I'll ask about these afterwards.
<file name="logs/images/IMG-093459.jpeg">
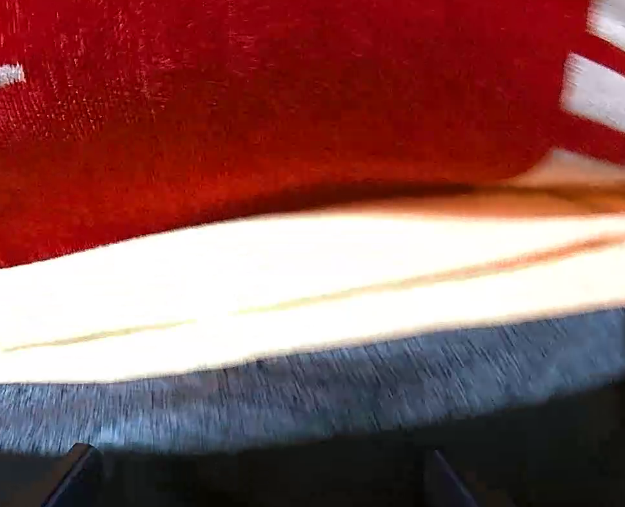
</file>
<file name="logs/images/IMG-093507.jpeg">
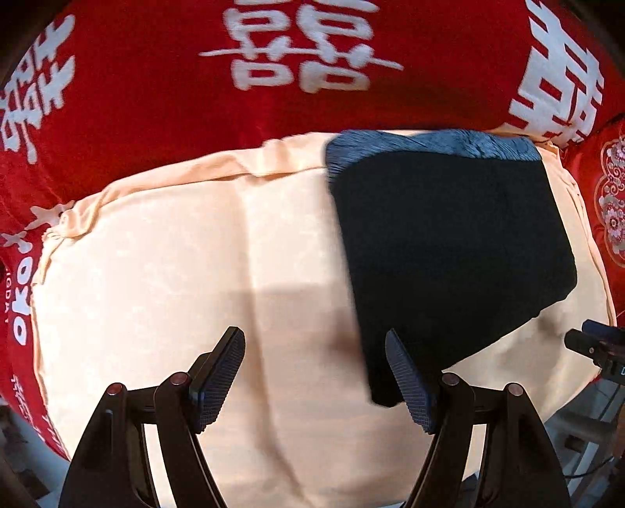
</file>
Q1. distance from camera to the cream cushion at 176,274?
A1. Approx. 8.4 inches

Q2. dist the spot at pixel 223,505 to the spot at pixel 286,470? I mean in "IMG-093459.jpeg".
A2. Approx. 1.0 inches

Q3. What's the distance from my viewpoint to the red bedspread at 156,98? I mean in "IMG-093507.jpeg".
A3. Approx. 5.8 inches

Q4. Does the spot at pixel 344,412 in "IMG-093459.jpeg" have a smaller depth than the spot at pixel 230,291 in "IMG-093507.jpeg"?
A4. Yes

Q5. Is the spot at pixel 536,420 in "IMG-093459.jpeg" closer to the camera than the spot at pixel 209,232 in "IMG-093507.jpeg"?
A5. Yes

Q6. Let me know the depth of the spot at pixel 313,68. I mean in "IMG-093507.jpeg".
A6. Approx. 6.1 inches

